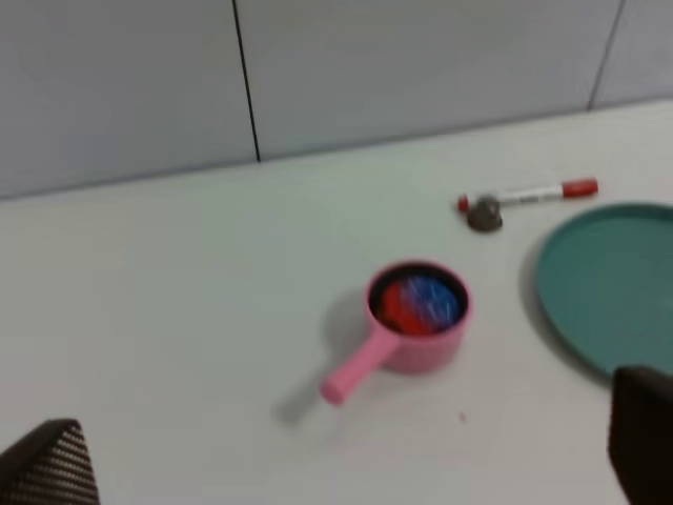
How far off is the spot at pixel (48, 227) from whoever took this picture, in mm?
672 millimetres
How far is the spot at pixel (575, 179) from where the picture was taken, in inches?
28.8 inches
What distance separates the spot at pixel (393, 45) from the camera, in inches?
27.1 inches
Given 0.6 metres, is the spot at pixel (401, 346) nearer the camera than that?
Yes
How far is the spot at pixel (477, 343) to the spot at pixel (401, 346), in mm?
96 millimetres
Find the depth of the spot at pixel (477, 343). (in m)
0.560 metres
